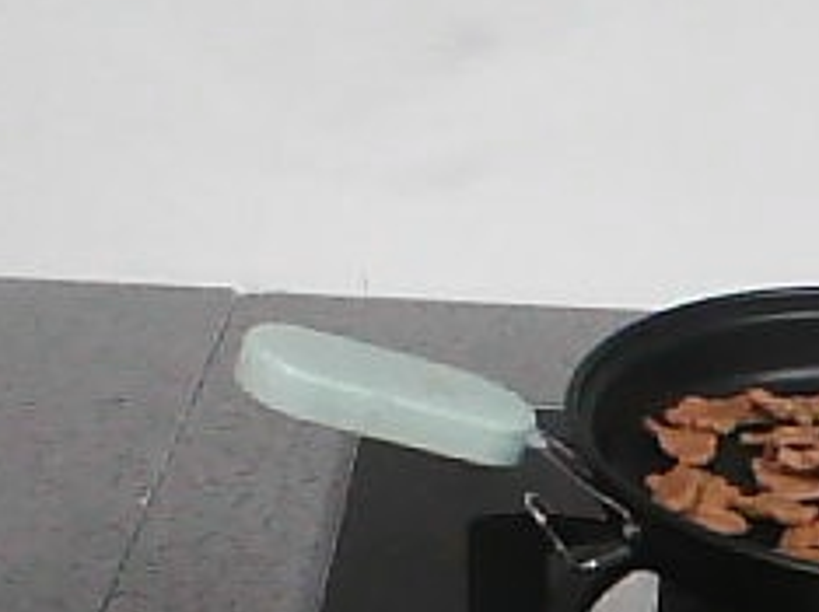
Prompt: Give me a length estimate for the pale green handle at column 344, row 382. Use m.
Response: 0.06

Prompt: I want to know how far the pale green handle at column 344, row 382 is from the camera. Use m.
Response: 0.35

